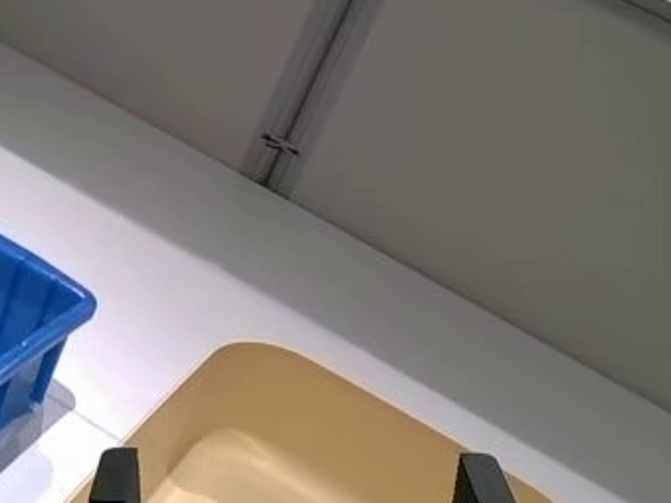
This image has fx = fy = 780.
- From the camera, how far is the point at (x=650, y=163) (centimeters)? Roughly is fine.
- Maybe 83 centimeters.
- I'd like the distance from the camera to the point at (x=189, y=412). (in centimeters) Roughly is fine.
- That's 43 centimeters.
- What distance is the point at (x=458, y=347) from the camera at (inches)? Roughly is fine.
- Maybe 31 inches.
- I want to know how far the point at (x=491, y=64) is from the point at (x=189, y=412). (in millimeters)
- I'd say 549 millimeters.
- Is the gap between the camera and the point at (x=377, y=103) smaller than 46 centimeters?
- No
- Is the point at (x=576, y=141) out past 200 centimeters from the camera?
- No
